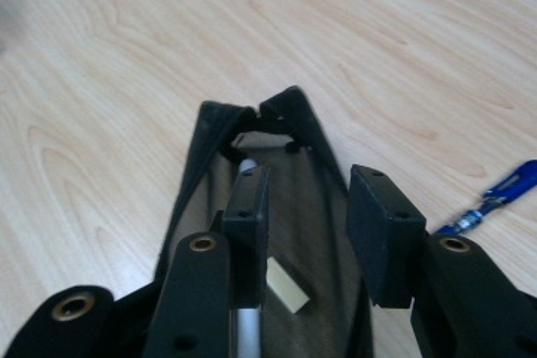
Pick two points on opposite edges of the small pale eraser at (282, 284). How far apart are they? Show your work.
True size ≈ 1.5 cm
Opposite edges: (273, 293), (291, 277)
Apparent size = √((291 − 273)² + (293 − 277)²) = 24 px
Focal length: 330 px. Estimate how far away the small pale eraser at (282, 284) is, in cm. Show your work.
Distance from the camera = focal length × true size ÷ apparent size = 330 × 1.5 ÷ 24 = 20.6 cm
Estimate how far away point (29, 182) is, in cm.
24.4
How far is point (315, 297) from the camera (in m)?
0.198
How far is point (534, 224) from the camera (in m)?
0.209
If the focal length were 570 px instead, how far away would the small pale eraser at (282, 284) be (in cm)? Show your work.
Distance from the camera = focal length × true size ÷ apparent size = 570 × 1.5 ÷ 24 = 35.6 cm
